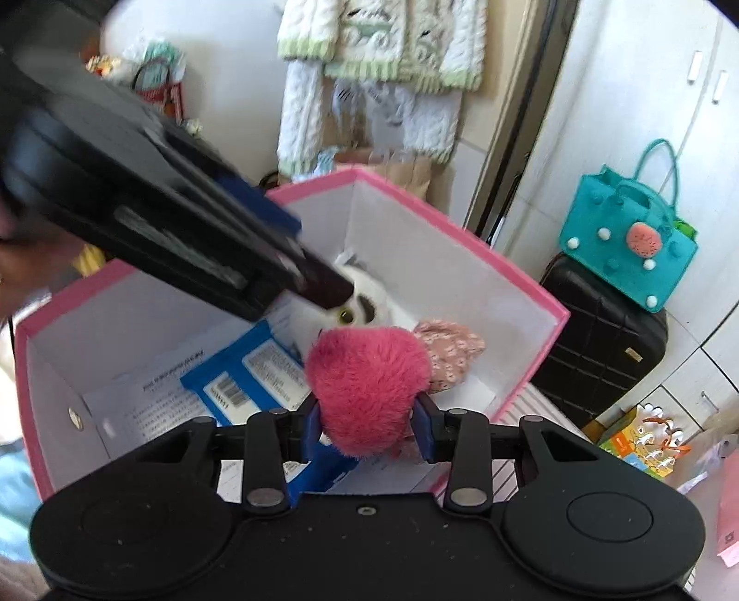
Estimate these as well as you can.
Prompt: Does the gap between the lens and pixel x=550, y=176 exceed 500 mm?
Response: yes

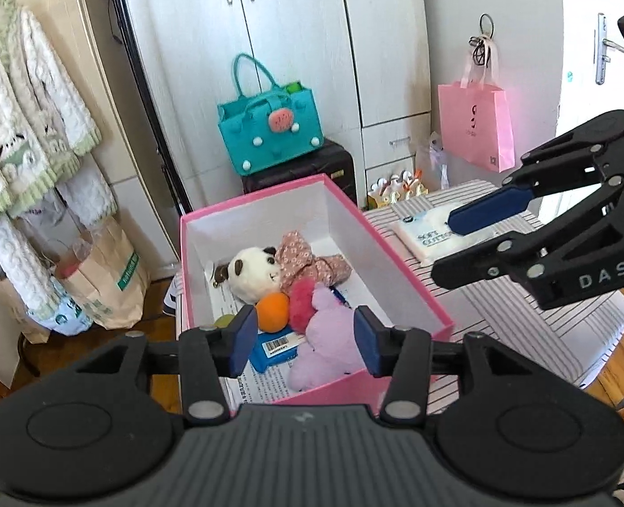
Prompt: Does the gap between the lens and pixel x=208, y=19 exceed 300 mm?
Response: yes

